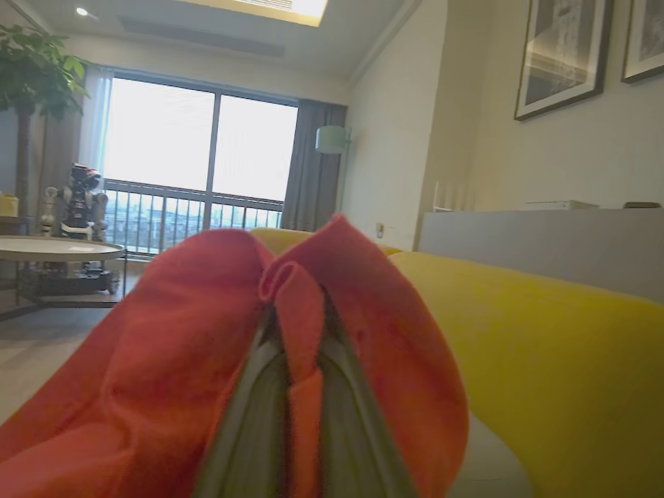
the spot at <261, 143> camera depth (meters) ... 3.79
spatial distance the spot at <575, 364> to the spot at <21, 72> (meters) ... 3.48
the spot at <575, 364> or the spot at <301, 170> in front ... spot at <575, 364>
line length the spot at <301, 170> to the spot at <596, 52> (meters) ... 2.72
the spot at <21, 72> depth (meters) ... 2.22
